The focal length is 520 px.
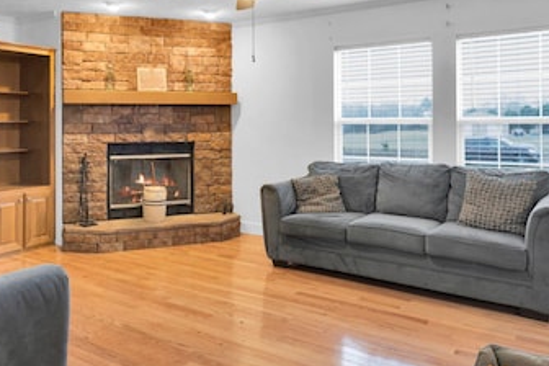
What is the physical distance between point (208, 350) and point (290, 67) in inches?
139

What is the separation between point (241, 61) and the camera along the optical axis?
599cm

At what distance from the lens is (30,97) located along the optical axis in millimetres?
5305

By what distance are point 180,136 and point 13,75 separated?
199 cm

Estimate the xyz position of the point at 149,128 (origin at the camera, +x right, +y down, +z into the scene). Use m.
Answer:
(-1.39, -0.60, 5.60)

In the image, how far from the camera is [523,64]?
15.6ft

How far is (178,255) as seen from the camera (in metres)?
5.06

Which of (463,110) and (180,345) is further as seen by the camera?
(463,110)

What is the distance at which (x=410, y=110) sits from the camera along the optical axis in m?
5.30

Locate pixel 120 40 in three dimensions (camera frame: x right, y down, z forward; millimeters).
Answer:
(-1657, -1534, 5270)

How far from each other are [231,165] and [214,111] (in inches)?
26.4

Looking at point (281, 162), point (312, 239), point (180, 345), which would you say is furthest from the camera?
point (281, 162)

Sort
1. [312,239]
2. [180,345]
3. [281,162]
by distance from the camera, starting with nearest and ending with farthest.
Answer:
1. [180,345]
2. [312,239]
3. [281,162]

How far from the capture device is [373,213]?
4.93m

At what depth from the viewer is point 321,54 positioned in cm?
558

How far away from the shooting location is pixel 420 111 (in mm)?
5259

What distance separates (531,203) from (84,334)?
326cm

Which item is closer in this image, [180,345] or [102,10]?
[180,345]

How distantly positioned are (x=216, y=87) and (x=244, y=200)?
4.46 feet

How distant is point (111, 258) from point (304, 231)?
5.98 feet

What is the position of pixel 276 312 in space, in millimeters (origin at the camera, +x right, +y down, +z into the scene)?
(-9, 865, 3715)

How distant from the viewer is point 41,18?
5.17 meters
